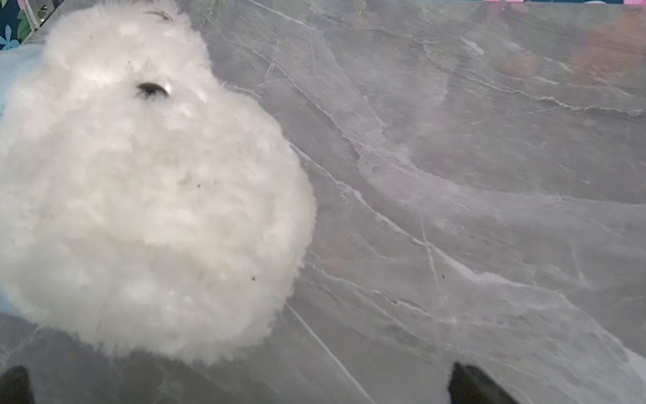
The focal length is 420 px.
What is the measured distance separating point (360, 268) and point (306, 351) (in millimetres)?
47

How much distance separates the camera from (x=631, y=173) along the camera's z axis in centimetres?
27.2

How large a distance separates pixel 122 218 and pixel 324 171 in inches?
6.24

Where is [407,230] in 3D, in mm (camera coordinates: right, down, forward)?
(41, 12, 231)

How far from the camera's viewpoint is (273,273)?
0.119m

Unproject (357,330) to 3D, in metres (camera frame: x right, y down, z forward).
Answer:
(0.013, 0.051, 0.195)

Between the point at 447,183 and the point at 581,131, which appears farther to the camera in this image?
the point at 581,131

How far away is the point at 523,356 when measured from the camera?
0.647ft

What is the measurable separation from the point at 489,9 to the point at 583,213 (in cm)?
23.3

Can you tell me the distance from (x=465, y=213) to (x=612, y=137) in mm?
121

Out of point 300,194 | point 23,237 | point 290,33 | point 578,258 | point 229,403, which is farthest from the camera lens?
point 290,33

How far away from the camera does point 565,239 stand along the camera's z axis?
237 mm

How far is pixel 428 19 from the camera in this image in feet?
1.266

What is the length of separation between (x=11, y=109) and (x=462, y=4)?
0.403 m

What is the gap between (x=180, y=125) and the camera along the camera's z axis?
0.114 m

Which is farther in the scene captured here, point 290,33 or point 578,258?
point 290,33

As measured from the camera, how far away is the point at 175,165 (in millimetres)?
109

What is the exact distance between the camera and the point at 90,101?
0.368ft

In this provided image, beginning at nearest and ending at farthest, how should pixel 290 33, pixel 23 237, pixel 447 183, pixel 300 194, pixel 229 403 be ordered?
pixel 23 237
pixel 300 194
pixel 229 403
pixel 447 183
pixel 290 33

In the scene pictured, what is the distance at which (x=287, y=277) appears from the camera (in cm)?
12.5

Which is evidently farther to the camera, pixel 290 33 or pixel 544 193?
pixel 290 33

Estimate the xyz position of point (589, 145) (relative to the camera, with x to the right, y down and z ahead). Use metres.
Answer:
(0.159, -0.034, 0.284)
